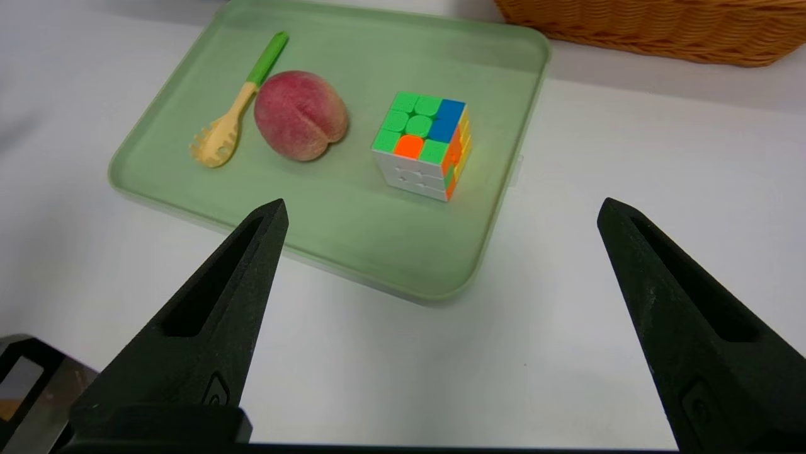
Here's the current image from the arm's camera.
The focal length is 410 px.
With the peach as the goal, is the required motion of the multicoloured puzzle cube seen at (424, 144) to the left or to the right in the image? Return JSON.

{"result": "left"}

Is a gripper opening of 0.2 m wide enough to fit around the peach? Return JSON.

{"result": true}

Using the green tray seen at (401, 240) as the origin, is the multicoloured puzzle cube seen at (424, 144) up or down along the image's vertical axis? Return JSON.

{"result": "up"}

